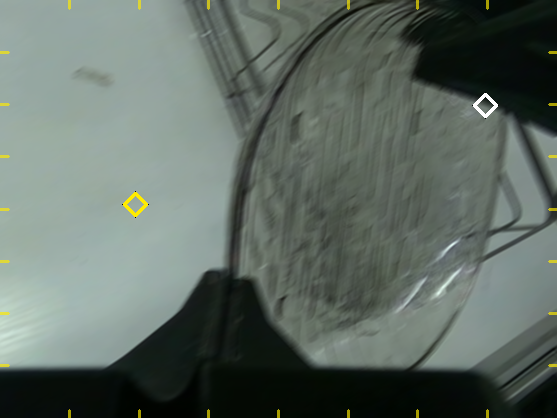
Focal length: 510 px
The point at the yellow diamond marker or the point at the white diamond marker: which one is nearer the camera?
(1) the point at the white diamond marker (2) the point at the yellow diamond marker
(1)
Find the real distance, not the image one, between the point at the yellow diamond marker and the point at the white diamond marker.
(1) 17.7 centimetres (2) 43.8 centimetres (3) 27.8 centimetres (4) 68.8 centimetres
(3)
